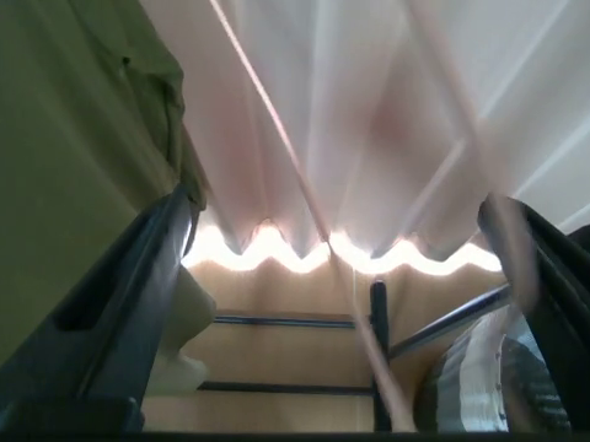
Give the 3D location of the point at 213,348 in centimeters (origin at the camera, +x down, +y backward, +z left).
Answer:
(31.8, -100.8, 20.3)

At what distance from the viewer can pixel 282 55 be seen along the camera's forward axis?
50.6 cm

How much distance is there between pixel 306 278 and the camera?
107.7 cm

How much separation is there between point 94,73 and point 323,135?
15.77 inches

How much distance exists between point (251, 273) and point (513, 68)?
0.76 meters

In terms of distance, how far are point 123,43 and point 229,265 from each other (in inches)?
30.76

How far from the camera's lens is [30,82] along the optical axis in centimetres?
25.9

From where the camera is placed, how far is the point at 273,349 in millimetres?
1018

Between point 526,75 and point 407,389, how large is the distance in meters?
0.76

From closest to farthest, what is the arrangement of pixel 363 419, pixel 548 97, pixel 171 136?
1. pixel 171 136
2. pixel 548 97
3. pixel 363 419

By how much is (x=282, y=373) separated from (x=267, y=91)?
2.330ft

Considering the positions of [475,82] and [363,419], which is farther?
[363,419]

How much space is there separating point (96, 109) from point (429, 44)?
15.14 inches

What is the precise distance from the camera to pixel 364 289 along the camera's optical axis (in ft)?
3.56

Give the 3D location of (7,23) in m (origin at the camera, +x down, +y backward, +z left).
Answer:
(-0.119, -0.247, 0.173)

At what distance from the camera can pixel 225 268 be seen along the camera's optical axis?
3.516ft

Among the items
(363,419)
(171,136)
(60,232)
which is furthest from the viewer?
(363,419)

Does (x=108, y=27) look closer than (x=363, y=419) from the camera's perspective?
Yes

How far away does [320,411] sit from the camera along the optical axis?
0.96m

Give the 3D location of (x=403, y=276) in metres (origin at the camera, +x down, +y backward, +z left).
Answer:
(0.155, -1.101, -0.301)

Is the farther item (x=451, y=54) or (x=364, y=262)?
(x=364, y=262)

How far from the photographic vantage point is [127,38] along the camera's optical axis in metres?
0.35

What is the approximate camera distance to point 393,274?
3.614ft
